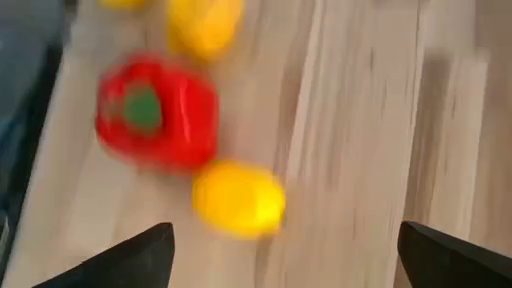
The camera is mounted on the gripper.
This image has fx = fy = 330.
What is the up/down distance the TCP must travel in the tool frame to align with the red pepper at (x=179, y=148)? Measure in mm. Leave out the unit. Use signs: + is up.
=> +4
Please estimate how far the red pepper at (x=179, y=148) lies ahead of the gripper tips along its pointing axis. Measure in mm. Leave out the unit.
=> 101
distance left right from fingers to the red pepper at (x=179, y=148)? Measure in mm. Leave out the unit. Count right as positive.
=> -62
